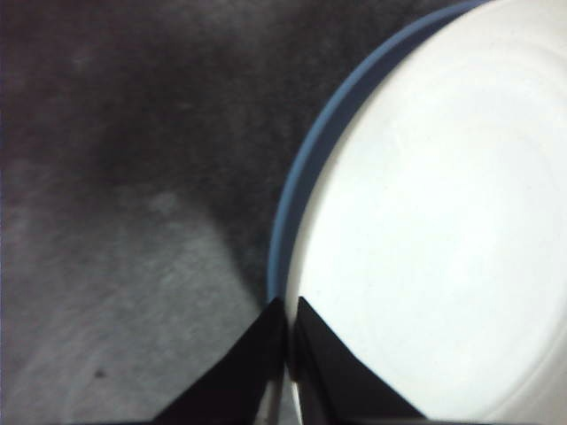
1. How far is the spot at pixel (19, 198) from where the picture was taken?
130 mm
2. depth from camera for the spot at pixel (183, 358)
164 mm
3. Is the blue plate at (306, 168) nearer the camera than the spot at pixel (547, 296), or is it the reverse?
the blue plate at (306, 168)
